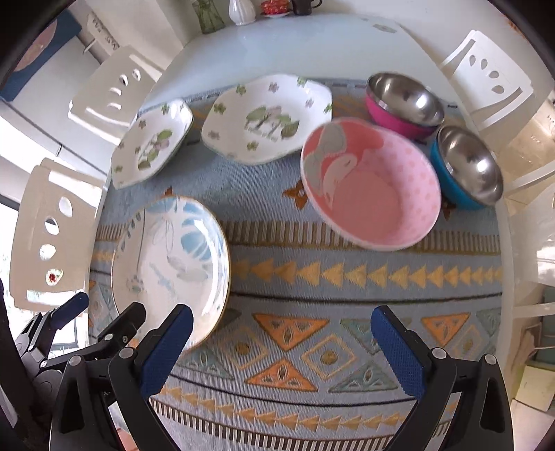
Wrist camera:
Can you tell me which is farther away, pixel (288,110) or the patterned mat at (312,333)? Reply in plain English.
Pixel (288,110).

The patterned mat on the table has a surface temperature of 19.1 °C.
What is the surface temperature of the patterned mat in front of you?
The patterned mat's surface temperature is 19.1 °C.

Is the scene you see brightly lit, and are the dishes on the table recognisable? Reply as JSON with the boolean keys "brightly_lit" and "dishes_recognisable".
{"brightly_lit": true, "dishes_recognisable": true}

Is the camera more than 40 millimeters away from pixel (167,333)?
Yes

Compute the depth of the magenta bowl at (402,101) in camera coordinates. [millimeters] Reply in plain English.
Around 238 millimeters.

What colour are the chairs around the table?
The chairs are white or off-white.

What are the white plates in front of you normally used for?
They are normally used for serving or eating food.

